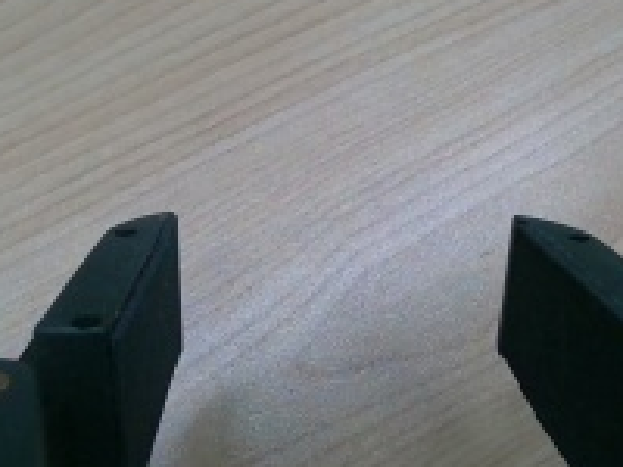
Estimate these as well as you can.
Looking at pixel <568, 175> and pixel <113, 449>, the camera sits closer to pixel <113, 449>.
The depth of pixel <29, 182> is 143mm.
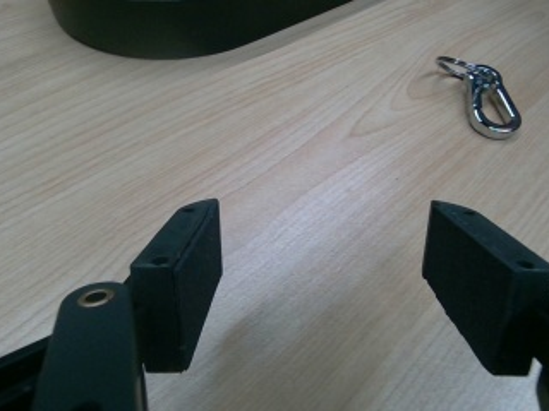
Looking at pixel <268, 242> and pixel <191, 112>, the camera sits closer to pixel <268, 242>.
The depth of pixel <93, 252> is 133mm.
